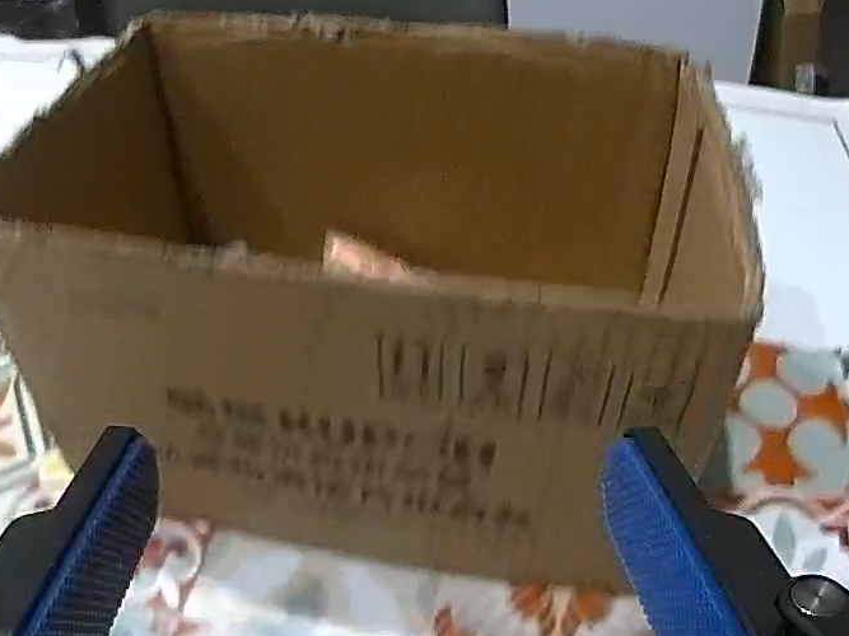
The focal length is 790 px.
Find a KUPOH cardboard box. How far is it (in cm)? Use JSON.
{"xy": [563, 188], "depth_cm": 32.7}
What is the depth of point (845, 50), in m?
2.382
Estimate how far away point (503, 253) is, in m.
0.355
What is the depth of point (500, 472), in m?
0.222
